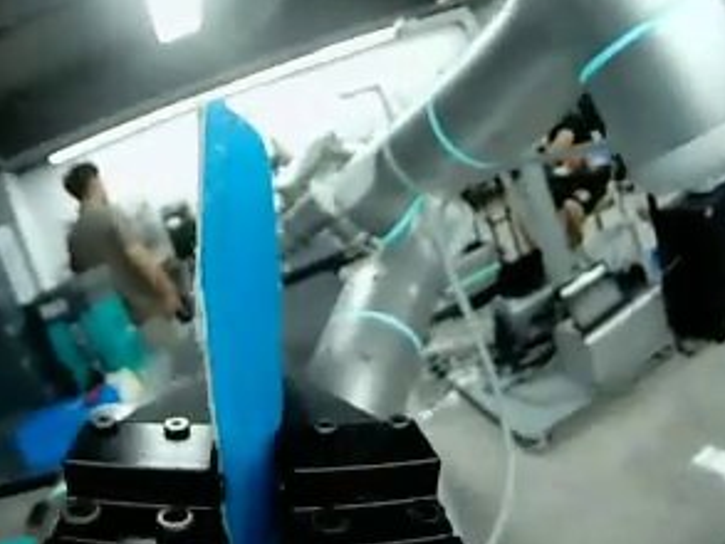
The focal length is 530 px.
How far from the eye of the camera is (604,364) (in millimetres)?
1774

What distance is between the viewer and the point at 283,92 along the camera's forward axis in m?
5.171

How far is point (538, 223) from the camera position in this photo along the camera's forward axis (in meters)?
2.045

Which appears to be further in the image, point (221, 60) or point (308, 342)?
point (221, 60)

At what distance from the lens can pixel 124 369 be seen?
5.199 ft

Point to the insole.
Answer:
[238,322]

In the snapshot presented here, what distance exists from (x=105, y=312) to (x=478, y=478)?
58.18 inches

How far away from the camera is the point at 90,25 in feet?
11.643

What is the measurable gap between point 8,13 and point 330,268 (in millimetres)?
2948

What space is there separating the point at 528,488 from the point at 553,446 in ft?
0.719

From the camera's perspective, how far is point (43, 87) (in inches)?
168.94

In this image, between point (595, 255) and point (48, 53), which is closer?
point (595, 255)

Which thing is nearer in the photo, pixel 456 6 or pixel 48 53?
pixel 48 53

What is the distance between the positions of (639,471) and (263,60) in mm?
4912

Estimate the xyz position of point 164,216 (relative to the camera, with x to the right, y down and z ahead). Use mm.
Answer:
(-2026, -551, 5096)

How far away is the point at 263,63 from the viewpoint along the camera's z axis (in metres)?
4.985

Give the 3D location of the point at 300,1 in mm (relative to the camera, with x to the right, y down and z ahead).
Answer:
(-551, -2747, 4812)

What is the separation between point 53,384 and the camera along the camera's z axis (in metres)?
1.568
